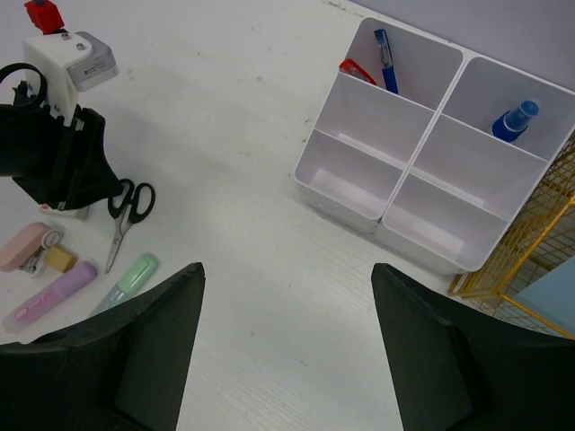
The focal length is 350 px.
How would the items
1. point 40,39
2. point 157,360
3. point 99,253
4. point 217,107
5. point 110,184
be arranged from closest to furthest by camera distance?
point 157,360 < point 40,39 < point 110,184 < point 99,253 < point 217,107

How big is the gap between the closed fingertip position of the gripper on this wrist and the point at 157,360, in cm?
6.4

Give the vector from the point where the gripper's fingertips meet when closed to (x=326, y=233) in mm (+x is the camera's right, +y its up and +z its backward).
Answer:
(41, 6, -248)

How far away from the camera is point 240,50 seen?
1.549 feet

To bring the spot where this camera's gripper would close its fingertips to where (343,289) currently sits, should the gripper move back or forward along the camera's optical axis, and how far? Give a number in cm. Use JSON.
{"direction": "forward", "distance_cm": 23.0}

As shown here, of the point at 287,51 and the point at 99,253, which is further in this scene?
the point at 287,51

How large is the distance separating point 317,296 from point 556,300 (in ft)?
0.69

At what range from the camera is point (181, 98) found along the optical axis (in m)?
0.46

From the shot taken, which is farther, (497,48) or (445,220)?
(497,48)

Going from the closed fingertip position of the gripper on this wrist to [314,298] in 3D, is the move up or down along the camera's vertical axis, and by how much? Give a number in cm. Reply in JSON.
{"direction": "down", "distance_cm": 6.3}

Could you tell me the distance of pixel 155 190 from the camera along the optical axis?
0.43 m

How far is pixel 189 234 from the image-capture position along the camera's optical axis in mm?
414

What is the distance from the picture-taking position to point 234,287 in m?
0.39

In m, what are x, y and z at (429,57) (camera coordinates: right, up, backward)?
(0.121, 0.140, -0.307)

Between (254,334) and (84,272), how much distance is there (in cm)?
20.8

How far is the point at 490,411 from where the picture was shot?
64 mm

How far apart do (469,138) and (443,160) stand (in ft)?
0.14

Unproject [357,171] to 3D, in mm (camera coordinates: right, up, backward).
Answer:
(67, 48, -363)

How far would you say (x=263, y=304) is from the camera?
38.5cm

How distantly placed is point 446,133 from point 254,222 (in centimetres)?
22.0

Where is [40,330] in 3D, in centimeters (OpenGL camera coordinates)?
(-29.1, -13.1, -40.5)

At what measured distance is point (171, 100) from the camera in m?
0.46

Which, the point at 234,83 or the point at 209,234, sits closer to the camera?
the point at 209,234

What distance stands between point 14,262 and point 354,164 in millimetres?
384

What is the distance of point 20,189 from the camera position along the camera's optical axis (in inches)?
17.90

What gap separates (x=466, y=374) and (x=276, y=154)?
0.38 m

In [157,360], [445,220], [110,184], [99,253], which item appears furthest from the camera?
[99,253]
